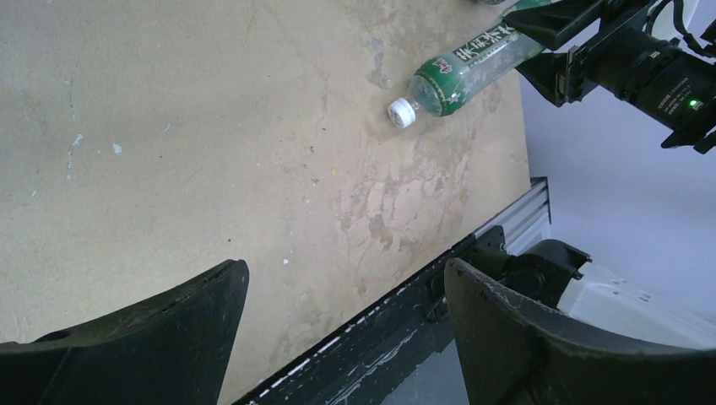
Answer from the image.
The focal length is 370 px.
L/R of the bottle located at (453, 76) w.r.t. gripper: right
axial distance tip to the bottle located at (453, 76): 27.4 centimeters
